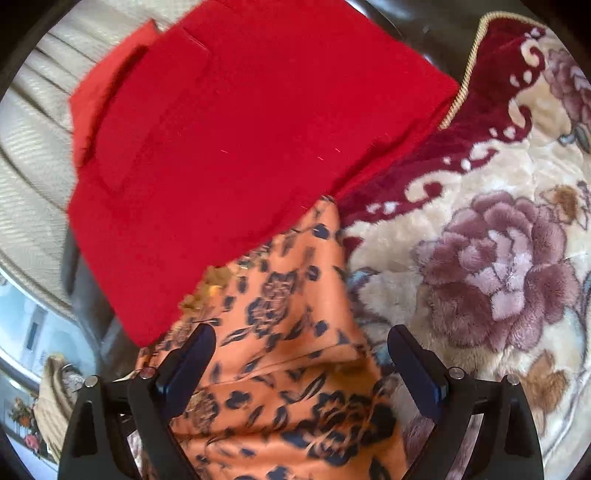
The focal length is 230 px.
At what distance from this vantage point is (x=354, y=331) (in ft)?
0.54

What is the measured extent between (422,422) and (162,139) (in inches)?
17.94

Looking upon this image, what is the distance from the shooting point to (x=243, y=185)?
0.930 feet

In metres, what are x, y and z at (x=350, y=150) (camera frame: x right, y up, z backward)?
(0.062, 0.125, -0.247)

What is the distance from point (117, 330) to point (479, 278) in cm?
76.4

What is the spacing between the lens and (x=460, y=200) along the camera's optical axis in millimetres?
161

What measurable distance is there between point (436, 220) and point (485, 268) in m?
0.06

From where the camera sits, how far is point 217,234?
31.2 centimetres

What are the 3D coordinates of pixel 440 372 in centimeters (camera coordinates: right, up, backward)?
(5.4, -4.5, -6.5)

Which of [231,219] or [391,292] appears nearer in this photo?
[391,292]

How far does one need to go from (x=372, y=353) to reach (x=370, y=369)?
0.01 m

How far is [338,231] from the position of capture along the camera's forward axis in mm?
237

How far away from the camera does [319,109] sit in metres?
0.24

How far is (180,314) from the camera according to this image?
15.47 inches

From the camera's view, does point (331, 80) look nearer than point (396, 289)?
No

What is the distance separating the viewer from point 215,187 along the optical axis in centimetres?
29.0

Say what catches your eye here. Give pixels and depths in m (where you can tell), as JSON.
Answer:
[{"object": "folded red cloth", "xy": [236, 147], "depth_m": 0.269}, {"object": "cream ribbed cushion", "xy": [33, 177]}]

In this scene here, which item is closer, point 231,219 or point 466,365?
point 466,365
